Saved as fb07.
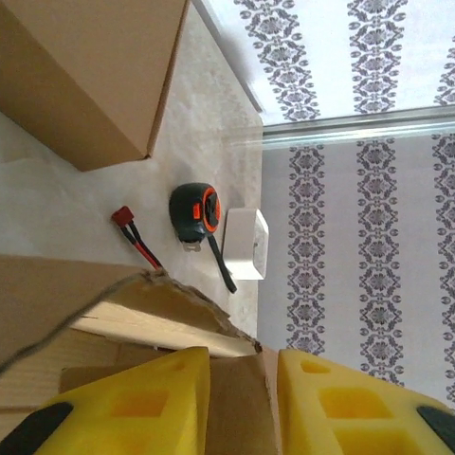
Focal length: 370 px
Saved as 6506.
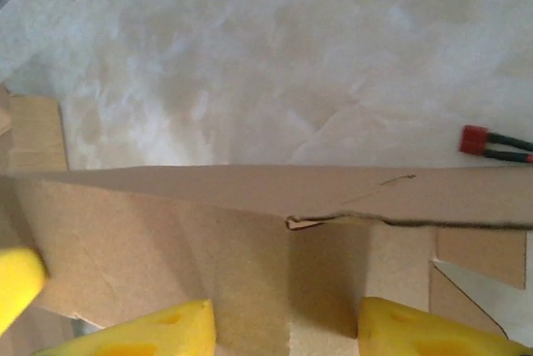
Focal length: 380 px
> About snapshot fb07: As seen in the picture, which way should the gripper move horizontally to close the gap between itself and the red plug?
left
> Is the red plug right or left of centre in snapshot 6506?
right
